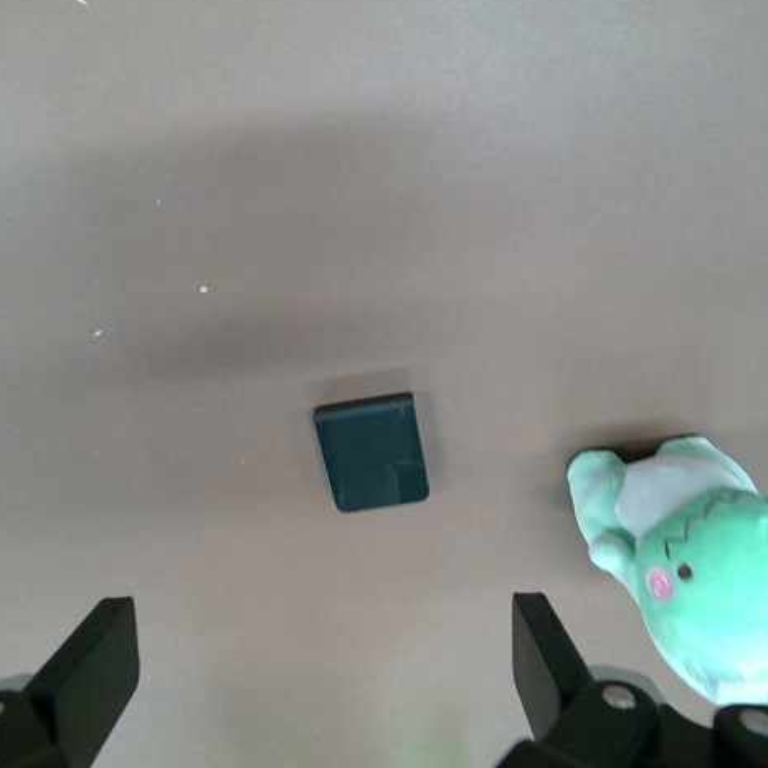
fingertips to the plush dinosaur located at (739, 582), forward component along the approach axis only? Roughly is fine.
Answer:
14 cm
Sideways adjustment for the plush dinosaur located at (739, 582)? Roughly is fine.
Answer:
19 cm right
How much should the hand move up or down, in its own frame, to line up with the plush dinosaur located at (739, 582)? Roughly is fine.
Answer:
6 cm down
